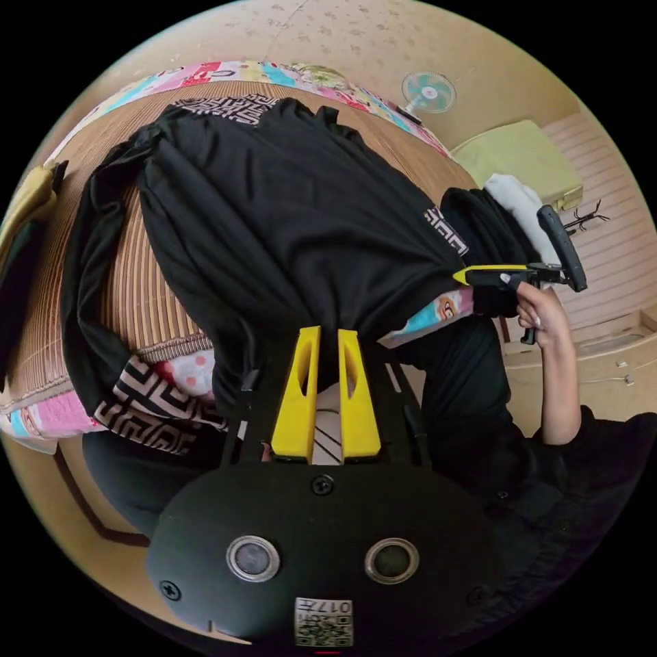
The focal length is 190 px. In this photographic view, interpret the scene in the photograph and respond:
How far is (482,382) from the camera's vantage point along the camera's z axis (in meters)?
0.415

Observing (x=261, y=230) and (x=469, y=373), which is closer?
(x=261, y=230)

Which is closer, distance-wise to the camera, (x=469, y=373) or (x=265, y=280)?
(x=265, y=280)

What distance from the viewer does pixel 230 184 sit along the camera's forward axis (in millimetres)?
191

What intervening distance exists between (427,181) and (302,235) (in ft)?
1.994

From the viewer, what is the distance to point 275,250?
0.700 feet

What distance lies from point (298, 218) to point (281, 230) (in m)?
0.029

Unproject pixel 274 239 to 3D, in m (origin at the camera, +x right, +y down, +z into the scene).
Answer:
(-0.071, -0.116, 0.214)

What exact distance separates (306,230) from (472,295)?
18.10 inches

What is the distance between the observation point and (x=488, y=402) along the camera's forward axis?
38.0cm

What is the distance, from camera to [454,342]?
20.94 inches

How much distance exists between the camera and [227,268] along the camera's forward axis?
183 mm

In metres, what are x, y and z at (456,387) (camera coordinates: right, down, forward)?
(0.335, 0.143, 0.448)

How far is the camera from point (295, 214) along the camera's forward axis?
0.221m

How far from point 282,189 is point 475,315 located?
61.3cm

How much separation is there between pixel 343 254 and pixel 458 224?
0.428 meters

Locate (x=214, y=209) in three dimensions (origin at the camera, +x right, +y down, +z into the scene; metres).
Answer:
(-0.144, -0.153, 0.179)

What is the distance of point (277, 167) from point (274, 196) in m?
0.066

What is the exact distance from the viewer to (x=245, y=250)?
0.195 metres

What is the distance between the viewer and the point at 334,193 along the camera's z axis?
252 millimetres
